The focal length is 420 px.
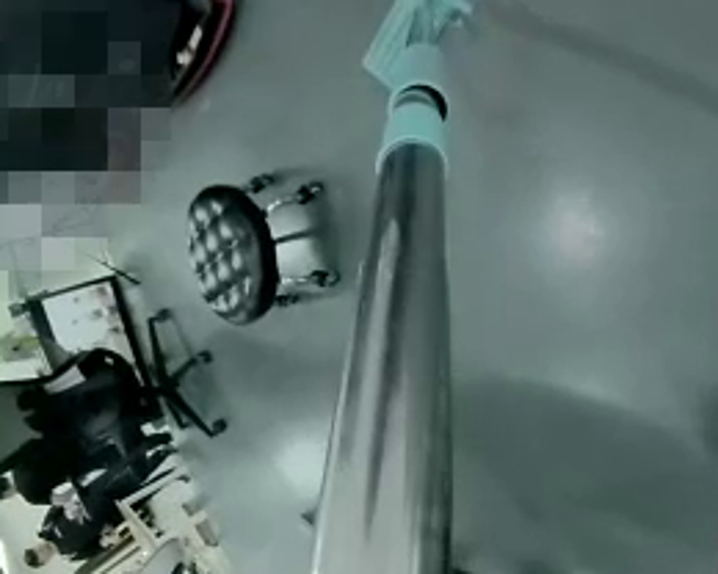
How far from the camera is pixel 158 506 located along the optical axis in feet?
11.61

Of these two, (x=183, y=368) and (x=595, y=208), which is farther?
(x=183, y=368)

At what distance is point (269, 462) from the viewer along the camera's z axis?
170.6cm

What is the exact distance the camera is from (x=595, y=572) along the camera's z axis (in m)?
0.75

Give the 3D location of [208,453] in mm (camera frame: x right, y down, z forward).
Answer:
(-895, 950, 2229)

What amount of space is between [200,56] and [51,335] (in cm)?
221.9

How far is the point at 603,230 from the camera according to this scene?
64.3 centimetres

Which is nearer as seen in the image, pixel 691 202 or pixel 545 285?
pixel 691 202

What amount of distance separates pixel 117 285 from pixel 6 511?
18.236 ft

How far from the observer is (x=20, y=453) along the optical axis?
1.24 meters

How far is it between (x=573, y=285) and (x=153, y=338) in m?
1.95

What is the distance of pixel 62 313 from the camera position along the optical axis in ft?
8.07

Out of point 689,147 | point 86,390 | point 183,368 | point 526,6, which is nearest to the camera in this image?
point 689,147

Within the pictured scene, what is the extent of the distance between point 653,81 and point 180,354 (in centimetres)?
211.1

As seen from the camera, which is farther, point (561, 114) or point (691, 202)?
point (561, 114)

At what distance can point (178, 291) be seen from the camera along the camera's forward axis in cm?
183.1

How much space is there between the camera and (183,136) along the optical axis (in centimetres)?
145.3

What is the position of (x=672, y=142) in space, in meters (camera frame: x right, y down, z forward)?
(0.464, -0.239, 0.543)

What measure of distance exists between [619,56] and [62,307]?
301.7cm

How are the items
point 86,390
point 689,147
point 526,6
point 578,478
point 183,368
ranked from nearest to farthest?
1. point 689,147
2. point 526,6
3. point 578,478
4. point 86,390
5. point 183,368

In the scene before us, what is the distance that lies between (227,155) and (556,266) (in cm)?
102.8

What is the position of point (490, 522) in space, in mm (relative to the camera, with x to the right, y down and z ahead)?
(345, 605, 938)

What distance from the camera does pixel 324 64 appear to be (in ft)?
3.14
